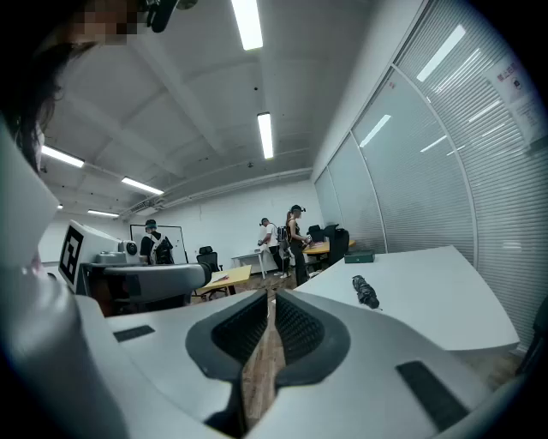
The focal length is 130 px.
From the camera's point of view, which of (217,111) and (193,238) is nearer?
(217,111)

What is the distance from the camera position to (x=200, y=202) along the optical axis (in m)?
3.738

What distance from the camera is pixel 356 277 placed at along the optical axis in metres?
0.581

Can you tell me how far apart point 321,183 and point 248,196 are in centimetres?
204.9

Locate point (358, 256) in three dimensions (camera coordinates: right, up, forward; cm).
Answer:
(68.2, -28.5, 91.7)

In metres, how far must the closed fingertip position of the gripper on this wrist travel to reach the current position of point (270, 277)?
3.295

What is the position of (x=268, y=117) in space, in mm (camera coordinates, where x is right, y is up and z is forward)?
(-76, 1525, 1612)

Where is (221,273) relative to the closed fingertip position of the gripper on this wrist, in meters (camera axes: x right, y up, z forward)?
(-0.687, -0.644, 1.479)

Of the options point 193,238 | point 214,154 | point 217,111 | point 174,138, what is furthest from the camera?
point 193,238

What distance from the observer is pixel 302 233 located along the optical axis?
353.0 cm

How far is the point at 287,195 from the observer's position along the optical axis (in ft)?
12.074

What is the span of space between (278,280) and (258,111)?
3.679 meters

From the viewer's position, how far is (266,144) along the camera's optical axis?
2.229 m

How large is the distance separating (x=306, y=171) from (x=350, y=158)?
1733mm

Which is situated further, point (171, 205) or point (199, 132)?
point (171, 205)

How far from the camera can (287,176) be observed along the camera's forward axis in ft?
11.249

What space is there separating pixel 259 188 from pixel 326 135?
2271 mm

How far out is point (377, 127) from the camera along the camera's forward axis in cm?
103.9

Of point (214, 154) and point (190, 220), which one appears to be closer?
point (214, 154)

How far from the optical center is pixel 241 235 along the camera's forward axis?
11.726 feet

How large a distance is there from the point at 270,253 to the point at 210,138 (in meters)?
3.256

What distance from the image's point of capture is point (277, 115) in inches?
92.27

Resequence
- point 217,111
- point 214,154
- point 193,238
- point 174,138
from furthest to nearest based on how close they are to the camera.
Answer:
point 193,238, point 214,154, point 174,138, point 217,111

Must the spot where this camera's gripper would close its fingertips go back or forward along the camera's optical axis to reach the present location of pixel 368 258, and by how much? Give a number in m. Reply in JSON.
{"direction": "forward", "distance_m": 0.748}

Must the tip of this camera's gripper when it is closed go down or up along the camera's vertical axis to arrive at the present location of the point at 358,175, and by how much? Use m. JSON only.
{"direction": "up", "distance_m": 0.732}

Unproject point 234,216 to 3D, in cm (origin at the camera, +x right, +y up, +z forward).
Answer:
(-114.0, 14.2, 365.0)

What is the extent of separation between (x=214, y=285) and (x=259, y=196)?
2.856m
